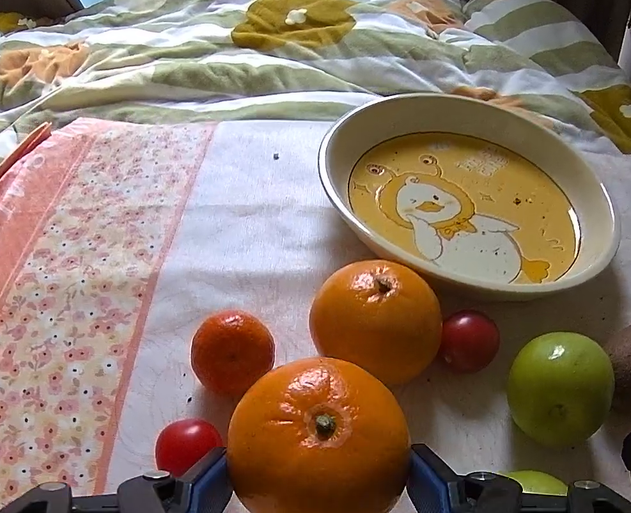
Does the photo show a small mandarin? True or false? True.
between the spot at pixel (95, 147) and the green apple at (562, 389) which is further from camera The spot at pixel (95, 147) is the more distant one.
Find the flowered quilt and give the pixel. (201, 52)
